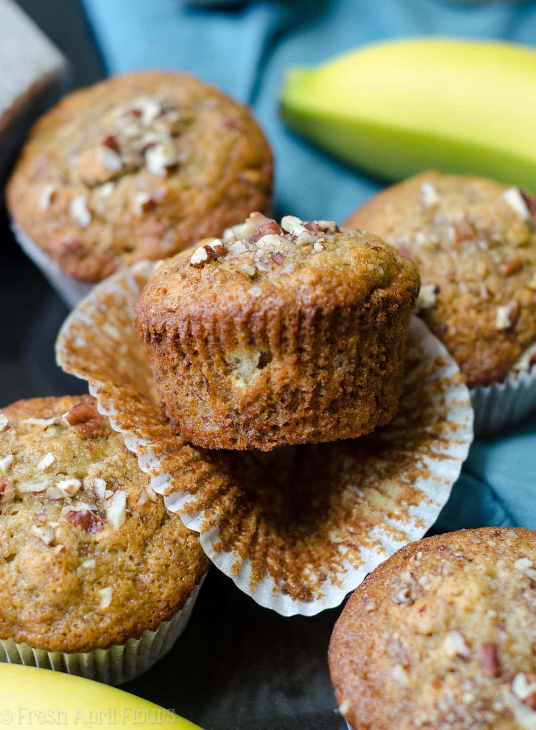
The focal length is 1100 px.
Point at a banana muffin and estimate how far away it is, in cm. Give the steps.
Location: (278, 333)
Edges: (149, 355), (410, 309)
Size in pixels = √((410 - 149)² + (355 - 309)²) = 265 px
Actual size ≈ 6.4 cm
Depth = focal length × actual size / size in pixels = 1100 × 6.4 / 265 = 26.6 cm
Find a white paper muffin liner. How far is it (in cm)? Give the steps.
Location: (281, 490)
Edges: (59, 364), (432, 522)
Size in pixels = √((432 - 59)² + (522 - 364)²) = 405 px
Actual size ≈ 10.8 cm
Depth = focal length × actual size / size in pixels = 1100 × 10.8 / 405 = 29.3 cm
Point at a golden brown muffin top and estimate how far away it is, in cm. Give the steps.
Location: (277, 272)
Edges: (148, 283), (408, 261)
Size in pixels = √((408 - 148)² + (283 - 261)²) = 261 px
Actual size ≈ 6.3 cm
Depth = focal length × actual size / size in pixels = 1100 × 6.3 / 261 = 26.6 cm
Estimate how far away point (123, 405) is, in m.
0.283
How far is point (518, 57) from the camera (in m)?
0.387
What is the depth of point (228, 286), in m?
0.260
